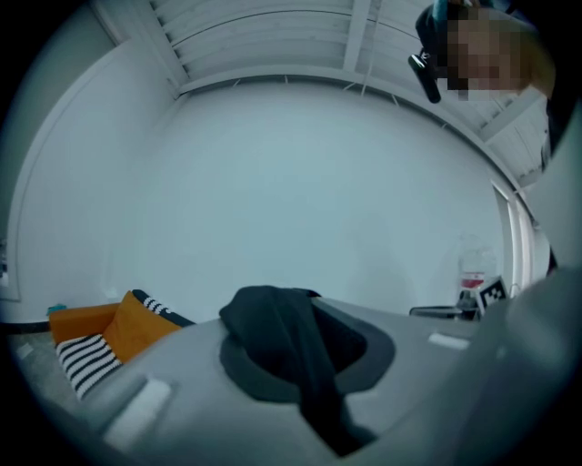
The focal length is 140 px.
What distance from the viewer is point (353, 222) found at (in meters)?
0.670

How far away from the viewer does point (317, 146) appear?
0.770m

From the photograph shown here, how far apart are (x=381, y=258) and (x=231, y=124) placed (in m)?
1.334

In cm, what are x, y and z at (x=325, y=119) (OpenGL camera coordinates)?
(21.9, 82.7, -82.7)

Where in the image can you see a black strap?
(284, 333)

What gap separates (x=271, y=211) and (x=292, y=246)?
20.4 cm

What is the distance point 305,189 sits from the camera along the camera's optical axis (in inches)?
27.79

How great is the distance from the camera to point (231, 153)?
0.758 metres

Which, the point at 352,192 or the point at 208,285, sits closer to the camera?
the point at 208,285

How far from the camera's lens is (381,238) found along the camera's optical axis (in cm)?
65.2

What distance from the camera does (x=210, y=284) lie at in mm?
605

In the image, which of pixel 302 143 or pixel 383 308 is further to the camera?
pixel 302 143

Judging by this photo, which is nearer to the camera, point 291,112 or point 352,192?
point 352,192

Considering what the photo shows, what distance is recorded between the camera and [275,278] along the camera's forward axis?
61.6 cm

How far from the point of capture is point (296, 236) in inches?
25.83

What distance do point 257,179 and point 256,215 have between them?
20.9 cm

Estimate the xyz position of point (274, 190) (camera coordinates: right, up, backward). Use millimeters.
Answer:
(-111, 222, -705)

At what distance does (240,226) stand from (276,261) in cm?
25.7
